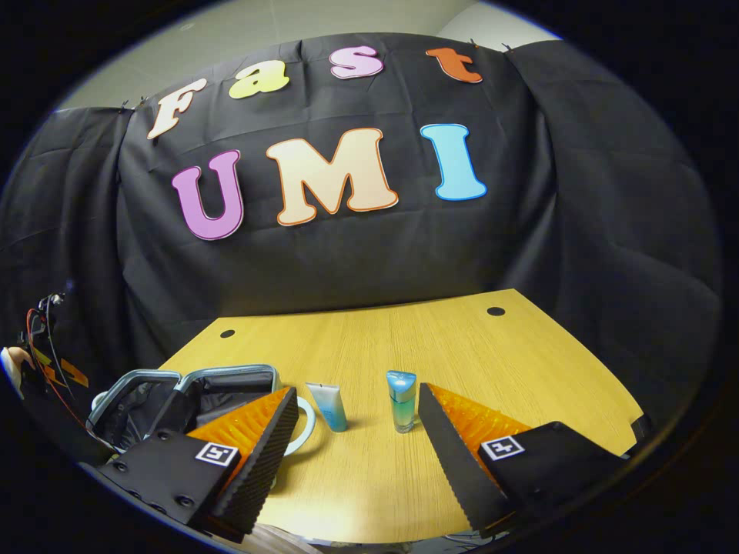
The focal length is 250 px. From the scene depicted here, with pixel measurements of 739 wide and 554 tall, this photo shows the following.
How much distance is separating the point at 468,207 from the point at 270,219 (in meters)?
0.603

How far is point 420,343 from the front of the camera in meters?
0.571

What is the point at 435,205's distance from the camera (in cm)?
69.4

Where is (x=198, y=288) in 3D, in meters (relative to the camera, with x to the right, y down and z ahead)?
(-0.629, 0.043, 0.762)

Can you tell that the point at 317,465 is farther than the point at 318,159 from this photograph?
No

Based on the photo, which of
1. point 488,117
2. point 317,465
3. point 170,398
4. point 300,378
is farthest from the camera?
point 488,117

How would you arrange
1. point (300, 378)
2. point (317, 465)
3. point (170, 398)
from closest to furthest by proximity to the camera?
point (317, 465)
point (170, 398)
point (300, 378)

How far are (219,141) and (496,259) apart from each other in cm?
103.5

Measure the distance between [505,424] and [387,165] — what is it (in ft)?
2.414

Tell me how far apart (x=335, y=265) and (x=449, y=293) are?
382mm

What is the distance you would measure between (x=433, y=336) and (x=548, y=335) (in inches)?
12.25

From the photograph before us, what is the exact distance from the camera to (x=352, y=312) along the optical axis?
2.594 ft

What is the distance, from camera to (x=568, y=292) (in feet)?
2.446

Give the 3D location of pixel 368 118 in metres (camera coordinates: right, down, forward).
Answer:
(0.005, -0.564, 0.624)

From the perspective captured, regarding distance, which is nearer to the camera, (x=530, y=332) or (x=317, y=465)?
(x=317, y=465)

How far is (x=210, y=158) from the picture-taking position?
0.615 metres

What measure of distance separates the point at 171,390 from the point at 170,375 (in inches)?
1.70

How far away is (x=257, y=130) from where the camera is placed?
60.4 cm

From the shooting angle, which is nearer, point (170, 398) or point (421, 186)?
point (170, 398)

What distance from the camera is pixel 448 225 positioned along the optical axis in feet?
2.337

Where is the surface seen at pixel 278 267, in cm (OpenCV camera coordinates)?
(-28.6, -3.6, 74.6)

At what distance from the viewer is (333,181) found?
0.672m

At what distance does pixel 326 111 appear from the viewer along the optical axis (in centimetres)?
61.0
